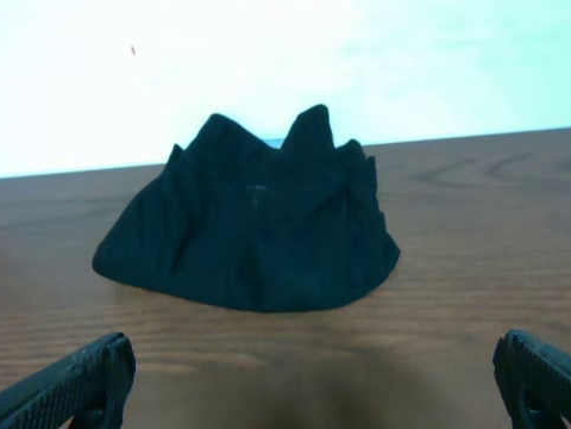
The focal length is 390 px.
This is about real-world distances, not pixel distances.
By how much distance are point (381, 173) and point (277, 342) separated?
11.42 inches

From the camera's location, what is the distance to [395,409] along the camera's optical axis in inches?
11.21

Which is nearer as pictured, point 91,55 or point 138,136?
point 91,55

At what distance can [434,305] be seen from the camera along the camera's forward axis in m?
0.352

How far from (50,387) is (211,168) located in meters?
0.432

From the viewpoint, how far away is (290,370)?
321 mm

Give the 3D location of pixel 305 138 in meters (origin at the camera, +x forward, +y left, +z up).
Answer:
(0.479, -0.025, 0.093)

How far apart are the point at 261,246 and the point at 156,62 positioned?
0.301 m

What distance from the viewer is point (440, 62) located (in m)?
0.519

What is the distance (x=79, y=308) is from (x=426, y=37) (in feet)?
1.716

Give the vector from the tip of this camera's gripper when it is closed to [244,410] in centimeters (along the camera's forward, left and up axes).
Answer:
(20.5, 3.8, -11.7)

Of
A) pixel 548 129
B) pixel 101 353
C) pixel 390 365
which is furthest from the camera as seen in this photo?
pixel 548 129

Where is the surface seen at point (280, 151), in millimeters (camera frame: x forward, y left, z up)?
(498, 6, 80)

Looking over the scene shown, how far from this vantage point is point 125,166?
0.620m

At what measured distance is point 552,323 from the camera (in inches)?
12.66

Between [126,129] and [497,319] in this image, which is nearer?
[497,319]

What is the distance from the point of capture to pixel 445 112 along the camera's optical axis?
56.5 cm

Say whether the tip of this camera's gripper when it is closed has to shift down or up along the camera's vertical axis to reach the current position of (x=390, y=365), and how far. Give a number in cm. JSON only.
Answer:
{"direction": "down", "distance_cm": 9.1}

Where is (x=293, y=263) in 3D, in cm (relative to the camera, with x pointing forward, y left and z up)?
(37.0, -0.8, -4.7)

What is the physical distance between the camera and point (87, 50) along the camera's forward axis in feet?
1.686

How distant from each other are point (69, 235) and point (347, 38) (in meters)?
0.434

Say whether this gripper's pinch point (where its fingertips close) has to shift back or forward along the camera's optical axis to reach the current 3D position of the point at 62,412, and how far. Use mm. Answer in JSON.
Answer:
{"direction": "back", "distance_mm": 21}

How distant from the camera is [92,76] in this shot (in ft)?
1.752

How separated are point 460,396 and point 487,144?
406 mm

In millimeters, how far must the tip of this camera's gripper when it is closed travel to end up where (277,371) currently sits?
246

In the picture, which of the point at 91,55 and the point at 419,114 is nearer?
the point at 91,55

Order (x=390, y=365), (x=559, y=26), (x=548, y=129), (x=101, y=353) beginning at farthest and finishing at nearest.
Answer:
(x=548, y=129), (x=559, y=26), (x=390, y=365), (x=101, y=353)
